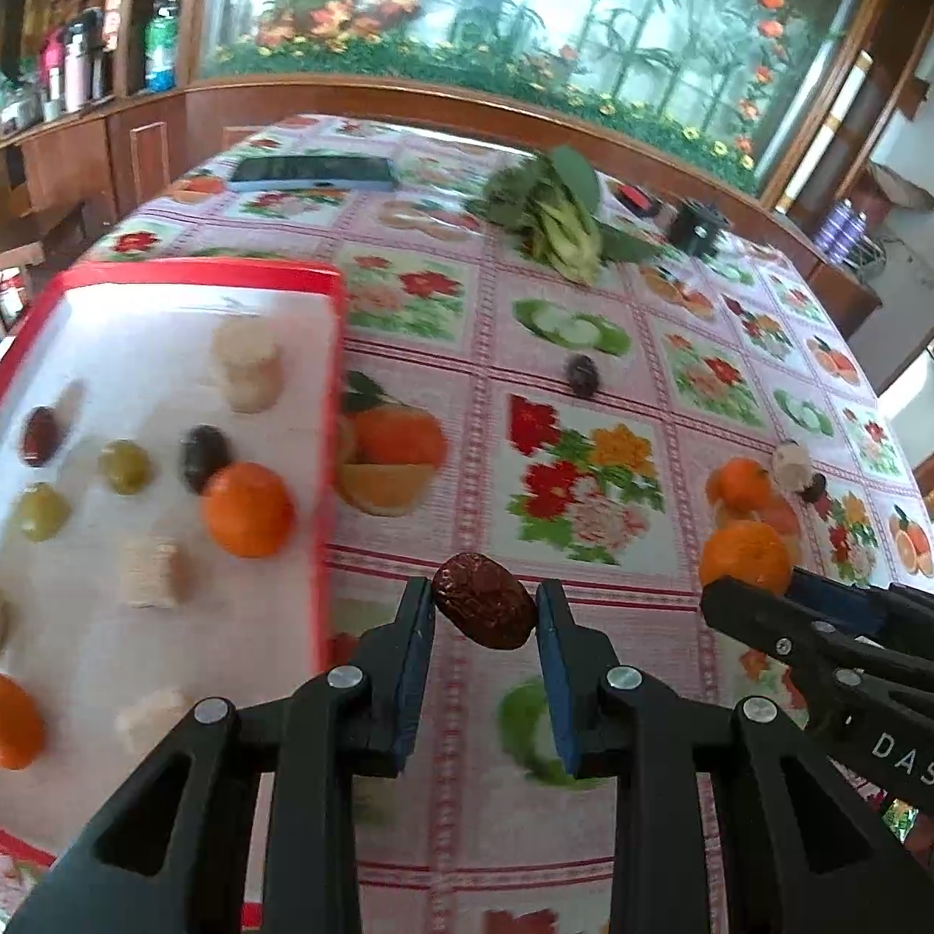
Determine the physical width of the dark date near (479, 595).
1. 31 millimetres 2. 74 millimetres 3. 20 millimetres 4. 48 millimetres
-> 3.
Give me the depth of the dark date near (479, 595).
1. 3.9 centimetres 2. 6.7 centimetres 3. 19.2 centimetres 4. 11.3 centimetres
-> 4.
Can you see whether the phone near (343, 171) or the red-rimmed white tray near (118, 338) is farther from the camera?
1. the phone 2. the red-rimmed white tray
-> 1.
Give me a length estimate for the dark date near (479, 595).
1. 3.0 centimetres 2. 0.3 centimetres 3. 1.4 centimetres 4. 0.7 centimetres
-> 1.
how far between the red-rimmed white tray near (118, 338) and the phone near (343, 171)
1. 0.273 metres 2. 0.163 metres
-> 1.
